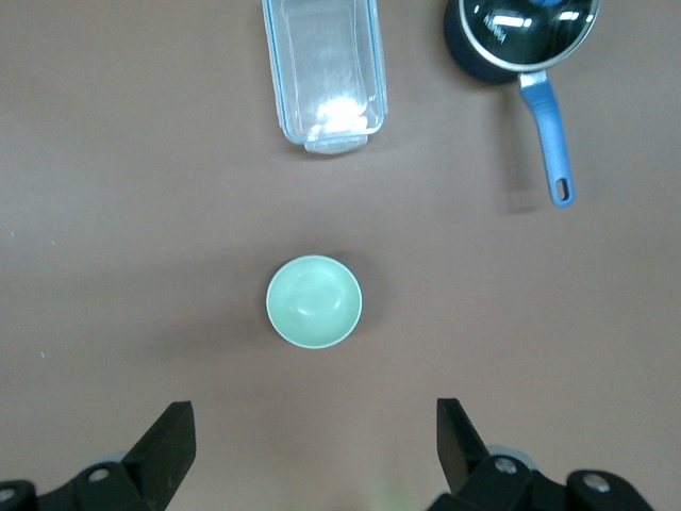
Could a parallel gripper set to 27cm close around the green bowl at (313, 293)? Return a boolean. true
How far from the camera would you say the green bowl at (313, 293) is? 61.6cm
